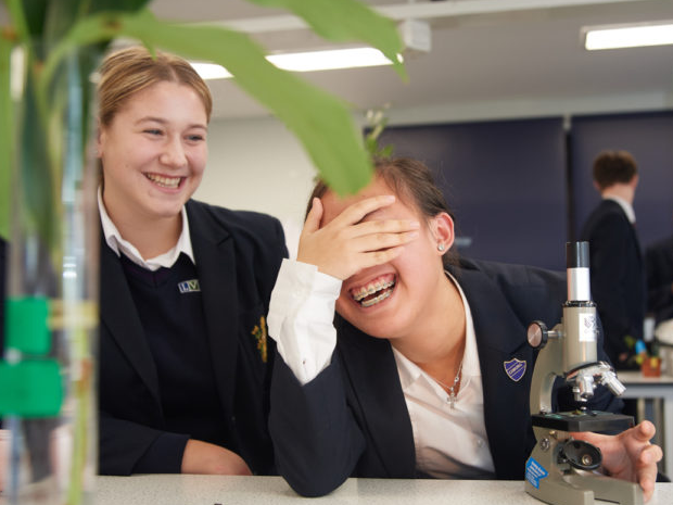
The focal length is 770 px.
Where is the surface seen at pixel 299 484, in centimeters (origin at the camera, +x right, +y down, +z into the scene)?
(-6, 36, 119)

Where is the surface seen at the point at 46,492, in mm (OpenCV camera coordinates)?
(-171, 141, 460)

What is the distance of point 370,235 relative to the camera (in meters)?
1.31

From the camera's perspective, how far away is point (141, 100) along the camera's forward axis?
1.68 m

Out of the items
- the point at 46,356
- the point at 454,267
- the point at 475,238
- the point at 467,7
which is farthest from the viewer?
the point at 475,238

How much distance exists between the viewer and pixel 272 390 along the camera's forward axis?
1300 mm

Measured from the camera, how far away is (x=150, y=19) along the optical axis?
455 mm

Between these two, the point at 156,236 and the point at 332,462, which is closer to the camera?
the point at 332,462

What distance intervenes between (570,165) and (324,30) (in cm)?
706

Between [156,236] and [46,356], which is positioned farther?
[156,236]

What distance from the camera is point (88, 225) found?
47 cm

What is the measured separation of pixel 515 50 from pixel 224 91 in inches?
96.9

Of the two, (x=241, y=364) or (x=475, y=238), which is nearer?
(x=241, y=364)

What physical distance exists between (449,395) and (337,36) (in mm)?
1129

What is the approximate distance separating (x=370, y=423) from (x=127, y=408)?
0.62m

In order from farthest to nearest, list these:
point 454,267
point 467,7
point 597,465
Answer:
point 467,7
point 454,267
point 597,465

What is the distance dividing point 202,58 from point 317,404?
2.90 feet

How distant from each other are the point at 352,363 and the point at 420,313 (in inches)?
6.3

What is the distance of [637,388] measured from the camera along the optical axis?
366 centimetres

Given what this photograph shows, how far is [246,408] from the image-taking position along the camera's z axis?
5.75 ft

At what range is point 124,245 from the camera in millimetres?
1752

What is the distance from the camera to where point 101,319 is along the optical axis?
1680 mm

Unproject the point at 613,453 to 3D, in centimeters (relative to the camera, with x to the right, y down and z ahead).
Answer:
(43, 31, 115)
